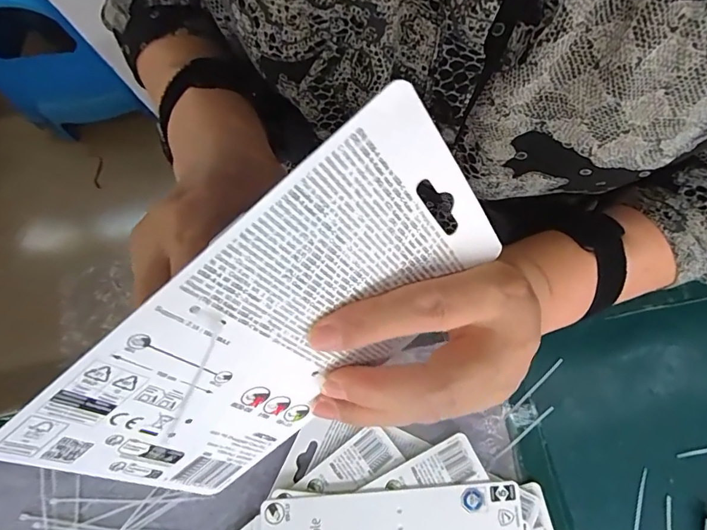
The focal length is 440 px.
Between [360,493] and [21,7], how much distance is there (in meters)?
1.286

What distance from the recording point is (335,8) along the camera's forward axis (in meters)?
0.198

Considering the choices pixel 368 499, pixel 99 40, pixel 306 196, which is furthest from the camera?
pixel 99 40

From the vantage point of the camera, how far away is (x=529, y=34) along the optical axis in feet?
0.596

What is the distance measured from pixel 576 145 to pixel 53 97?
1.247 meters

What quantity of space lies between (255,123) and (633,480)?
0.359m

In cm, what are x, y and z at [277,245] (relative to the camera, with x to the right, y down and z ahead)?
(-2.4, -0.6, 14.4)

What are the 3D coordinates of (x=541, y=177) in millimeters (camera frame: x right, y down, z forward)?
(103, -48, 235)

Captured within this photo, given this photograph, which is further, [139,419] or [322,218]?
[139,419]

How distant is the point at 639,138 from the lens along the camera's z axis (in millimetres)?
193

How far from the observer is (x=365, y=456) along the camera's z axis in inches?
12.64

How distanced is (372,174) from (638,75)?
0.124m

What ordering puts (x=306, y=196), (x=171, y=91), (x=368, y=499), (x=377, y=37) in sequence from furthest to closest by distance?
(x=368, y=499), (x=171, y=91), (x=377, y=37), (x=306, y=196)

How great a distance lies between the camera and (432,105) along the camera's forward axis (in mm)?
222

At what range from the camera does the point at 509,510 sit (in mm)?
298

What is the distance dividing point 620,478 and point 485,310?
245 millimetres

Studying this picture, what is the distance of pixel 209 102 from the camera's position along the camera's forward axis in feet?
0.840

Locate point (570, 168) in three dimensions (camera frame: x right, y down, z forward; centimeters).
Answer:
(11.2, -5.0, 22.0)

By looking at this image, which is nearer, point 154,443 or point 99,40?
point 154,443

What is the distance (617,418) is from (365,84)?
0.319m

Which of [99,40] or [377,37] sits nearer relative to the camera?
[377,37]

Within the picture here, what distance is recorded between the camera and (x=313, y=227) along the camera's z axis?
0.477 feet

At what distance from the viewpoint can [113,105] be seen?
3.787 ft
